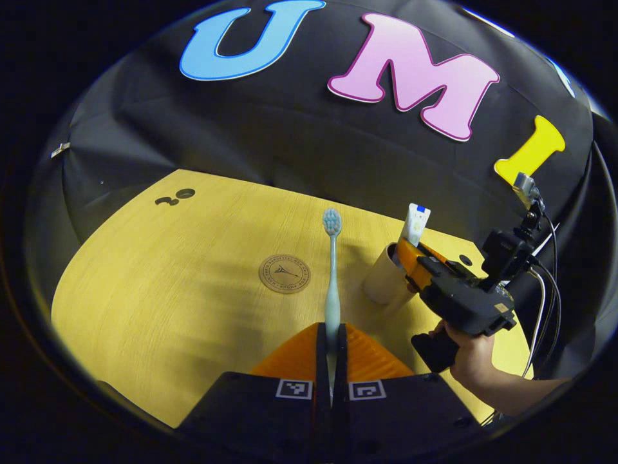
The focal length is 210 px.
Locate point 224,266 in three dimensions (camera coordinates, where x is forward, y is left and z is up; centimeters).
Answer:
(33.6, 14.9, -6.7)

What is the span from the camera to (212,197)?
50.2cm

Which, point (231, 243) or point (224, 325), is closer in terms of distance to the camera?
point (224, 325)

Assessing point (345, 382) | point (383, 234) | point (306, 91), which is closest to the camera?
point (345, 382)

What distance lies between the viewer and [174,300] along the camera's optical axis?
25.0cm

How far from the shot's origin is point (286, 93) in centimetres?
35.8

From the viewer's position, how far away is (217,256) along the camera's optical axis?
0.351m

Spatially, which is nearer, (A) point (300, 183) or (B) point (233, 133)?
(B) point (233, 133)

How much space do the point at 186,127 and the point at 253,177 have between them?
0.280m

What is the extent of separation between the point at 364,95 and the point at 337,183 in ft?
0.939

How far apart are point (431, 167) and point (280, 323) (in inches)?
20.64

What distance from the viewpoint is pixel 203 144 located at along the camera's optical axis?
1.622ft

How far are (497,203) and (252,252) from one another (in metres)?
0.740

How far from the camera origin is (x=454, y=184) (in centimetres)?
46.0

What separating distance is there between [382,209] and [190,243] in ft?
1.703

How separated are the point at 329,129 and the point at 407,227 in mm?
324

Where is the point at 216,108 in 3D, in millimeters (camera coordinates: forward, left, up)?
(393, 244, 347)

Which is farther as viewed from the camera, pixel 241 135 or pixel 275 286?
pixel 241 135

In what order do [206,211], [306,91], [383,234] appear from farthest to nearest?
[383,234] → [206,211] → [306,91]

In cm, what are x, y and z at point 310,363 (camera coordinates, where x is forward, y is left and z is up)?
(8.5, 0.2, -7.5)

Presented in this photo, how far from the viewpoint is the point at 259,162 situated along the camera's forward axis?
542 mm

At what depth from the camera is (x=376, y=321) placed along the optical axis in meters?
0.301

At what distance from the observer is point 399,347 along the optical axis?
0.847ft
